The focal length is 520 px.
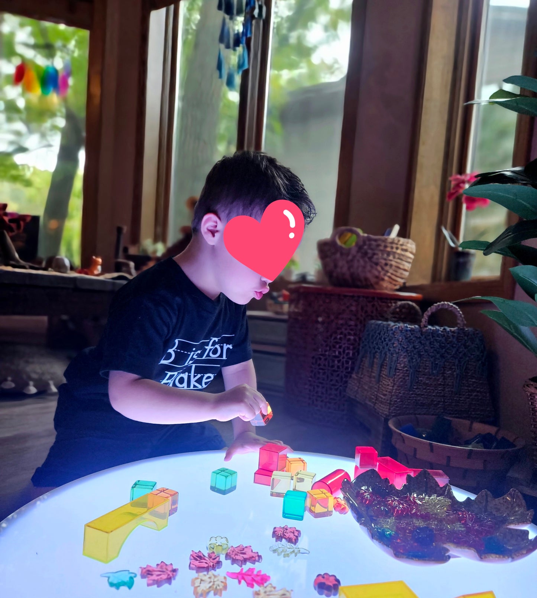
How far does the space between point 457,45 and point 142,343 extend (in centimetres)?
195

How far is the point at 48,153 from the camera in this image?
400 cm

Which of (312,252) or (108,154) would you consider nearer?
(312,252)

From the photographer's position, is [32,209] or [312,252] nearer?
[312,252]

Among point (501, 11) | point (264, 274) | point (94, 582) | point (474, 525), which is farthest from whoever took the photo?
point (501, 11)

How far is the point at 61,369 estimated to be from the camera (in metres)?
2.24

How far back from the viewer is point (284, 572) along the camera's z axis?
497 millimetres

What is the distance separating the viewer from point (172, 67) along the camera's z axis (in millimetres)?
3730

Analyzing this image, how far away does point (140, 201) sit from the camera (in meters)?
3.71

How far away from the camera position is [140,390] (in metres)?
0.77

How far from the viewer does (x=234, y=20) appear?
310cm

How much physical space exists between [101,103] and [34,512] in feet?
12.2

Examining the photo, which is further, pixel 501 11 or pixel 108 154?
pixel 108 154

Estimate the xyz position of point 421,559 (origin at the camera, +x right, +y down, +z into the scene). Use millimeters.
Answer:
(149, 253, 504)

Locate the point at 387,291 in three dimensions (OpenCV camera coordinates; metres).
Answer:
(0.41, -0.03, 1.80)

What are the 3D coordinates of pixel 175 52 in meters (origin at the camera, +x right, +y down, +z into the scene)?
(-0.66, -1.77, 3.72)

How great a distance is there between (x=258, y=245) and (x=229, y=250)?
0.21 ft

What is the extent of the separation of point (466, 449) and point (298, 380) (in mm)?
893

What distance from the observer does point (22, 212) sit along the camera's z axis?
13.0 feet

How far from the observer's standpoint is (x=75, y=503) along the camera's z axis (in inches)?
22.7

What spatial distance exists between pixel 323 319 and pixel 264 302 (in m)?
1.14

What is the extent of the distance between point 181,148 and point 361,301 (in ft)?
7.83

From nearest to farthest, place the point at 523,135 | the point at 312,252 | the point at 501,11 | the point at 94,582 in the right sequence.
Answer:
1. the point at 94,582
2. the point at 523,135
3. the point at 501,11
4. the point at 312,252
